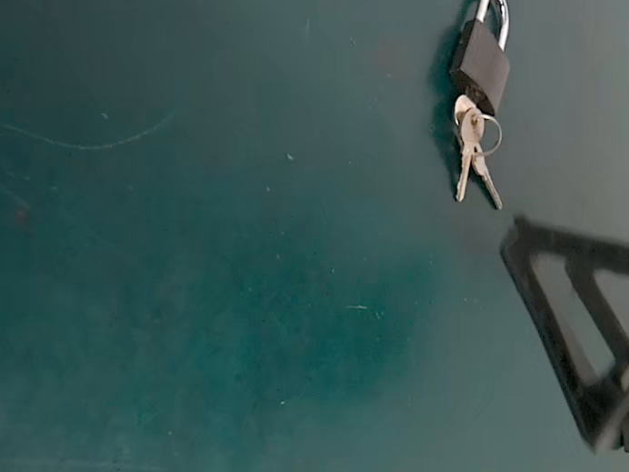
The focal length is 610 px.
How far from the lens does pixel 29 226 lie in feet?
0.573

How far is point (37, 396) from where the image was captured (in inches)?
6.76

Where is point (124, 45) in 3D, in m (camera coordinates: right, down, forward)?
(-0.051, -0.049, 0.194)

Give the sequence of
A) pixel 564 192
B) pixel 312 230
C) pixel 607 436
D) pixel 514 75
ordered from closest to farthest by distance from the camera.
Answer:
pixel 607 436 < pixel 312 230 < pixel 514 75 < pixel 564 192

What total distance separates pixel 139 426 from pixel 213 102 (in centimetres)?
9.6

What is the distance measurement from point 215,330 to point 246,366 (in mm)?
16

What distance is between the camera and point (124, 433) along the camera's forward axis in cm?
18.4

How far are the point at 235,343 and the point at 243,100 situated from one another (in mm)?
75

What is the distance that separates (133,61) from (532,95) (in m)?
0.223

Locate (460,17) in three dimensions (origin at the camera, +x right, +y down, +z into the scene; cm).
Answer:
(7.1, -9.5, 29.5)

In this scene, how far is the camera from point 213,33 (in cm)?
21.2

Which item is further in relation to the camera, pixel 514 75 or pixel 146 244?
pixel 514 75

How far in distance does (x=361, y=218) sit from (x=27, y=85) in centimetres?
11.8

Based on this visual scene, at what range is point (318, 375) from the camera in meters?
0.229

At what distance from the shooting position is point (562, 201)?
13.82 inches

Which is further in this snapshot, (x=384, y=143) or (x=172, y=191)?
(x=384, y=143)

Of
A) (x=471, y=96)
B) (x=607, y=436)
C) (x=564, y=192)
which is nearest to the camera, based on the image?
(x=607, y=436)

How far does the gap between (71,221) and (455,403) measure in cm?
18.0

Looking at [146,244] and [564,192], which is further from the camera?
[564,192]

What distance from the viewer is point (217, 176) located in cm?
20.9

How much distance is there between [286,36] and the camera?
0.757ft

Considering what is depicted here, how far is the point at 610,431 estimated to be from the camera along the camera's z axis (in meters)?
0.173

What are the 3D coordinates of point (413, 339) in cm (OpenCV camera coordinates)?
(4.4, 4.3, 26.3)
